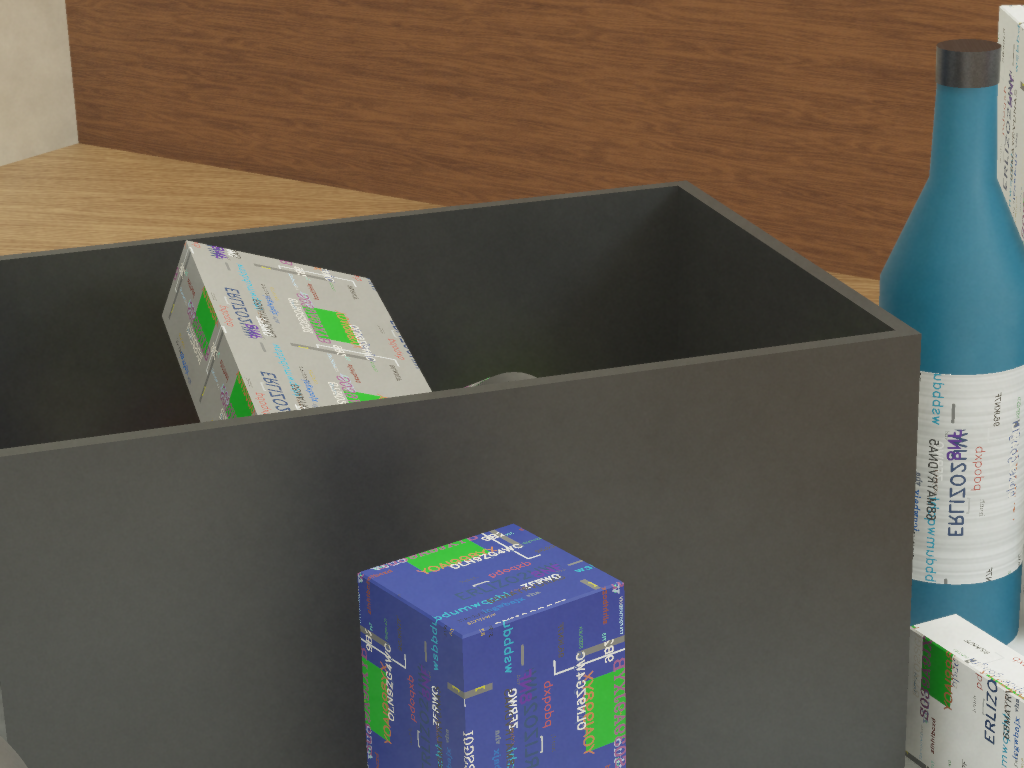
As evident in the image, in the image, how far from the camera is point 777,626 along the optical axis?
3.113 feet

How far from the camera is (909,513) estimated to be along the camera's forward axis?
95.0 cm

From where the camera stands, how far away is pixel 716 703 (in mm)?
952

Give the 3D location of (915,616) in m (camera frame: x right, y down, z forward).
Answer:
(0.202, 0.116, 1.129)

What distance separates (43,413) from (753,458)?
0.364 meters

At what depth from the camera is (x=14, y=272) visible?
105.9 centimetres

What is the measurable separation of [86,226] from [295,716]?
386.2cm

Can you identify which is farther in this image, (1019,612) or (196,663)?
(1019,612)

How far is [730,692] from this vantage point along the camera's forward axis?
95.2 centimetres

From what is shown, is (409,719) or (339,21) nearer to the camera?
(409,719)

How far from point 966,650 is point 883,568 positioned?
6.8 centimetres

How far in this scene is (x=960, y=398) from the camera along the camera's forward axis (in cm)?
108.2

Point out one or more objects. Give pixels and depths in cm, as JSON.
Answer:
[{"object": "bottle", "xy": [965, 356], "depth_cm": 107.5}]

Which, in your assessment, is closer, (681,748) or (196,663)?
(196,663)

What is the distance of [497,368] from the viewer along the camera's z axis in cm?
115.1

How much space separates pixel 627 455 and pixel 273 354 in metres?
0.163

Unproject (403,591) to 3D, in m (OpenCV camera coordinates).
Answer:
(-0.038, 0.072, 0.783)

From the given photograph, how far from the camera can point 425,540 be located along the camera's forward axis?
886mm
